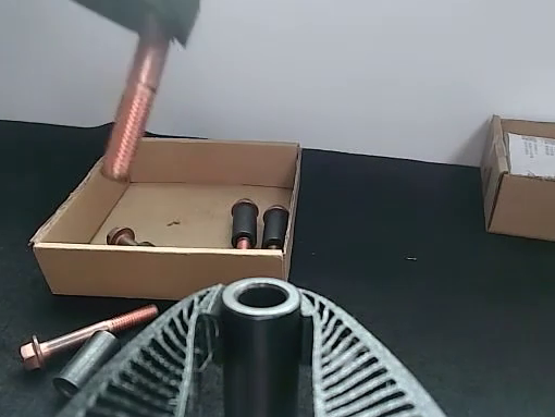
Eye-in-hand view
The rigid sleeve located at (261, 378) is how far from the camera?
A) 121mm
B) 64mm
A
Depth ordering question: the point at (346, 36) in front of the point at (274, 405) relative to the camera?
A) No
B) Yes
A
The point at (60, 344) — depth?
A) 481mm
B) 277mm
B
